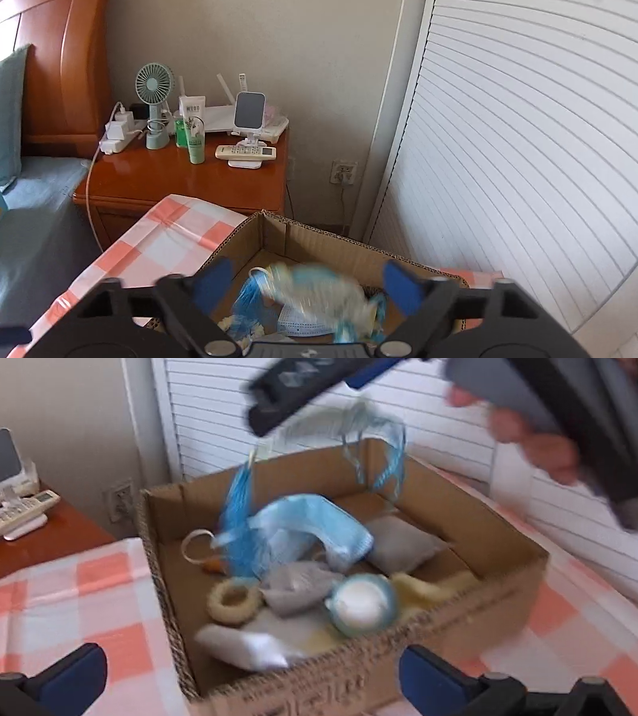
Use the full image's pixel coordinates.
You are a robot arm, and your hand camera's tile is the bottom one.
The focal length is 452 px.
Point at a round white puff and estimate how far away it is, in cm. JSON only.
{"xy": [360, 605], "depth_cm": 27.8}
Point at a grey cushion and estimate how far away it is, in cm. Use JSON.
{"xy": [403, 542], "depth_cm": 35.5}
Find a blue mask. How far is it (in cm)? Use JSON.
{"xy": [308, 528], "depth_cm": 38.3}
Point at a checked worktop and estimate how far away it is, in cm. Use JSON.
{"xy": [52, 612], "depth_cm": 38.5}
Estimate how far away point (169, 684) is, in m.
0.313
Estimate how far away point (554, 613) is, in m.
0.312
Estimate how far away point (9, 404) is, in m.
0.778
